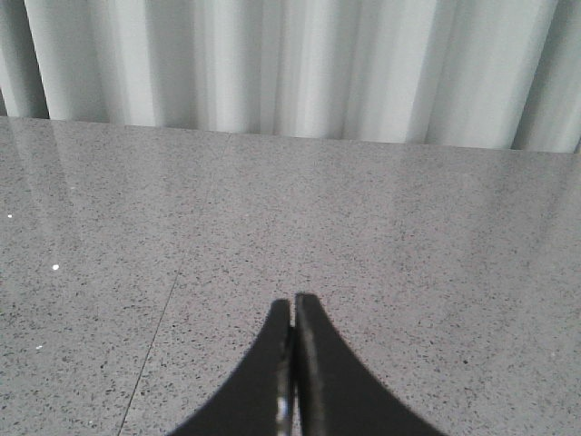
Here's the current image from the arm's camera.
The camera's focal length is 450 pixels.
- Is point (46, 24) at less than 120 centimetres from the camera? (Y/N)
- Y
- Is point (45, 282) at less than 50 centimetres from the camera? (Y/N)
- Y
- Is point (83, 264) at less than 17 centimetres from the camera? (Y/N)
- N
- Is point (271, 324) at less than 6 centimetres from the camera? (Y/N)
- N
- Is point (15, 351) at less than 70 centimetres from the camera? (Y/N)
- Y
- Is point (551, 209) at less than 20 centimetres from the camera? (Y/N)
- N
